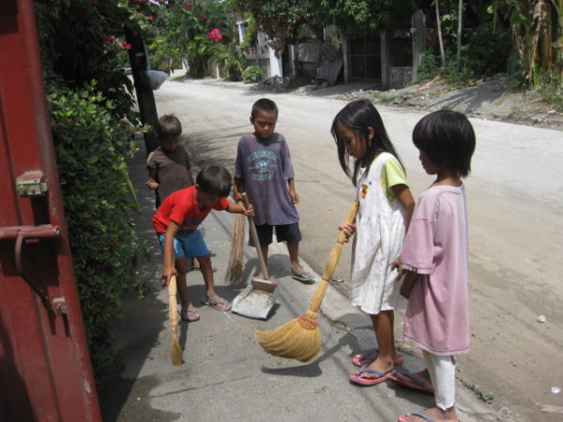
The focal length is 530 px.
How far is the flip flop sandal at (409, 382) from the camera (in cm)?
274.8
